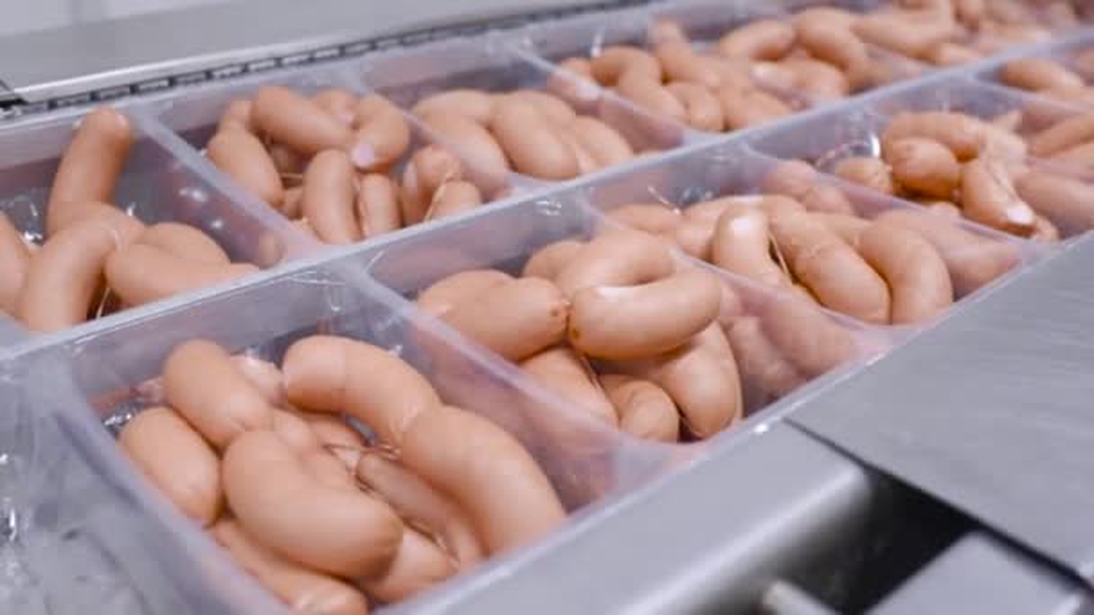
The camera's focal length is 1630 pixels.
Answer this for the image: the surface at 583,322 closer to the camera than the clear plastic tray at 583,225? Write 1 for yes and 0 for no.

1

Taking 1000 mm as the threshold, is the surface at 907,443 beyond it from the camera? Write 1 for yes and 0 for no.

0

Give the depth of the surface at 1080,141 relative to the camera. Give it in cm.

Looks like 86 cm.

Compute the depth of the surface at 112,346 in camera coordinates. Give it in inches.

Its depth is about 24 in.

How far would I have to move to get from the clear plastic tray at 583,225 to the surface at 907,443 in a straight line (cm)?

Around 25 cm, point to point.

